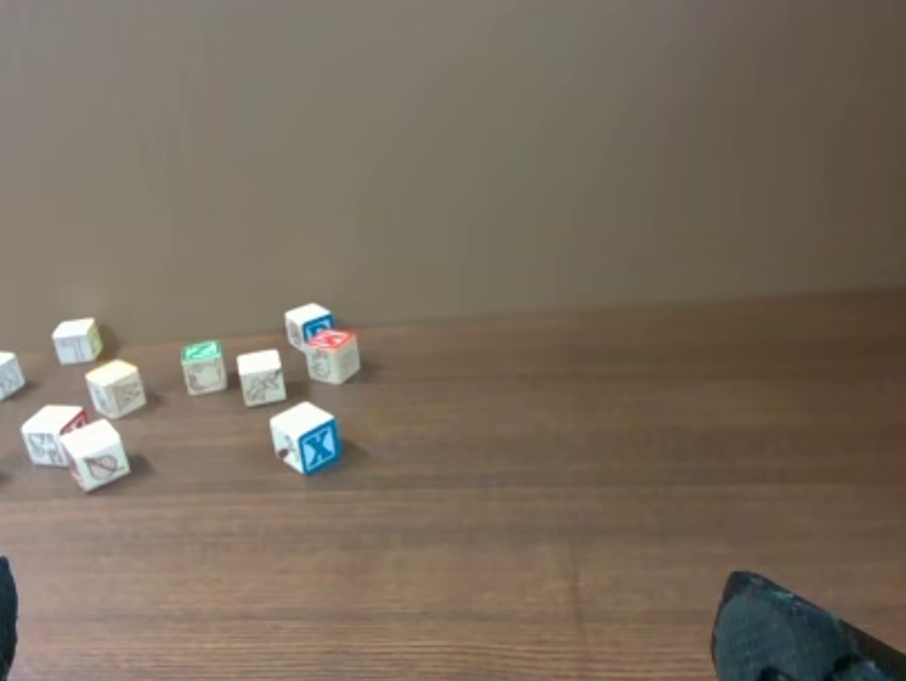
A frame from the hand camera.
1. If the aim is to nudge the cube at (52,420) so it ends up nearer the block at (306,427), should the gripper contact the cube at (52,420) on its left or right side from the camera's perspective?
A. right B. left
B
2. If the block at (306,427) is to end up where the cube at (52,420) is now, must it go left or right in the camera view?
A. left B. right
A
